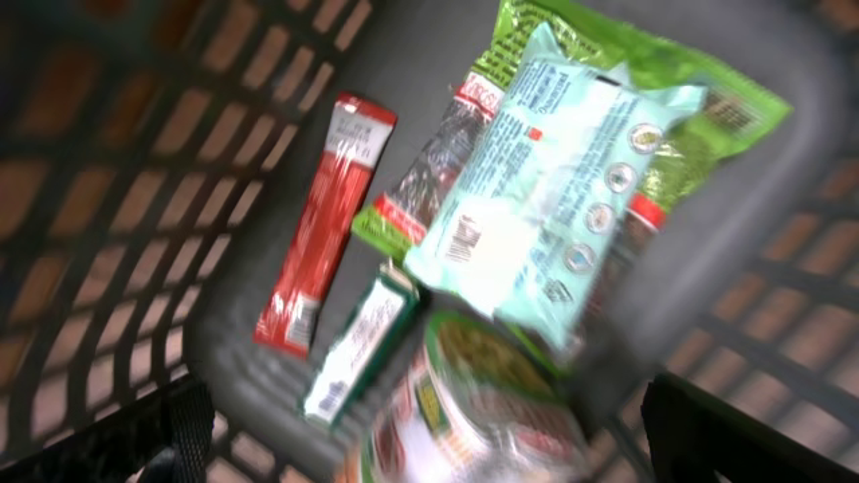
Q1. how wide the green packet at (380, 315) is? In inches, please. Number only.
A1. 1.1

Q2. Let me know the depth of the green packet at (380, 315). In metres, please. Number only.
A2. 0.224

